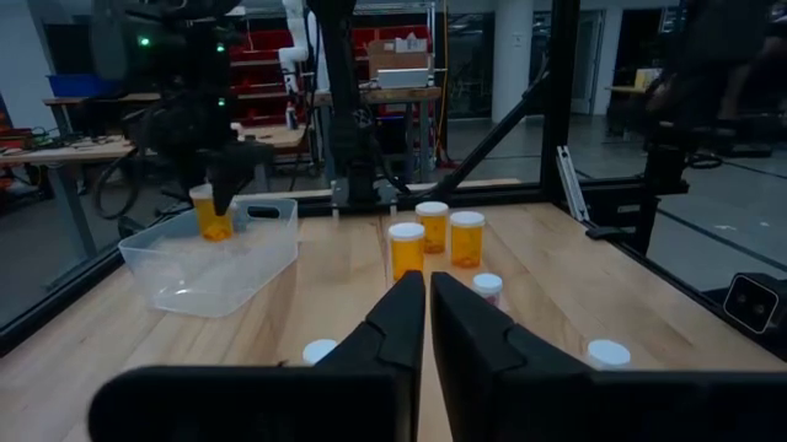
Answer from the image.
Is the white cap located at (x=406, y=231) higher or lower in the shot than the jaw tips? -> higher
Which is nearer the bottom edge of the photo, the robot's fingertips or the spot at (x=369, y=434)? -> the spot at (x=369, y=434)
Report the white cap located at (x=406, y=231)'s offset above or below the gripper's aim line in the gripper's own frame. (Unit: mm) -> down 119
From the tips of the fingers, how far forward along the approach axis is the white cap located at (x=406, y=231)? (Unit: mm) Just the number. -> 360
